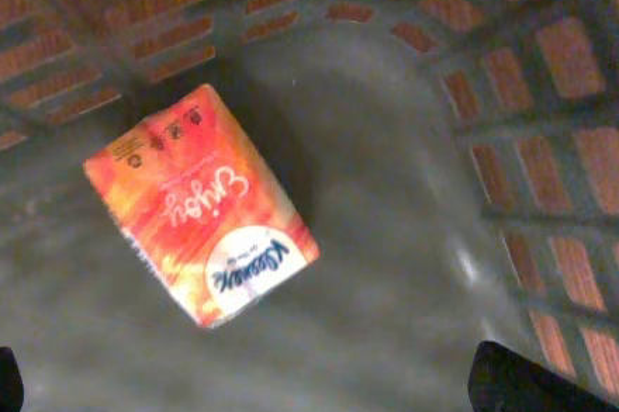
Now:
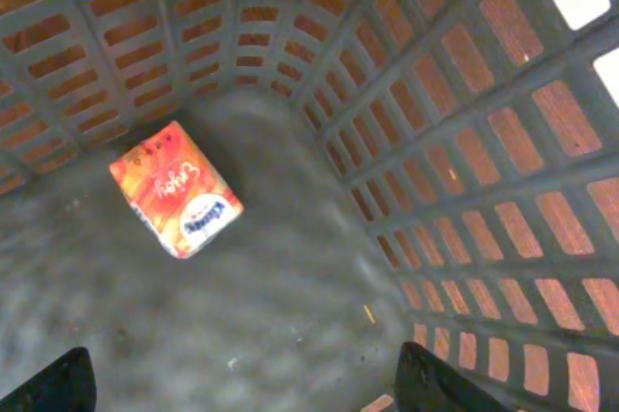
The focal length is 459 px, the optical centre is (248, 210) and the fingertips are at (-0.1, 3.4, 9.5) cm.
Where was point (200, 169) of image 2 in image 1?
[249, 181]
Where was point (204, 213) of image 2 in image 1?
[250, 257]
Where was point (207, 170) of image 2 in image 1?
[261, 184]
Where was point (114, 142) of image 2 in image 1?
[97, 113]
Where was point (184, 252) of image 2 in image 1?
[212, 318]
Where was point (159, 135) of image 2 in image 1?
[177, 112]
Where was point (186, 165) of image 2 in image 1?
[224, 171]
